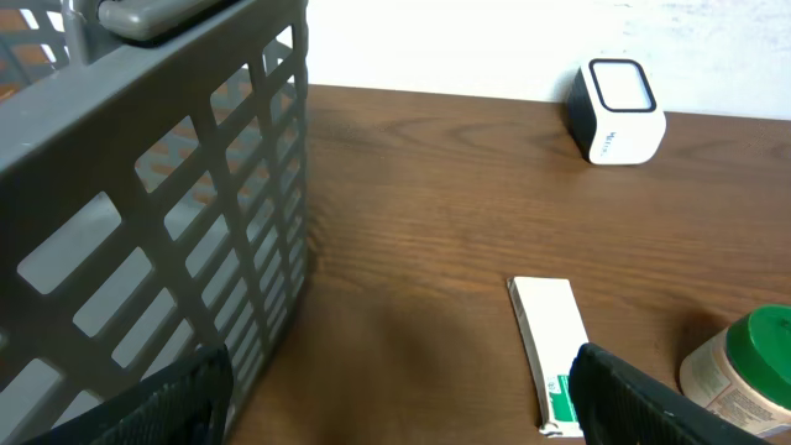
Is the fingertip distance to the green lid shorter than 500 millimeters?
Yes

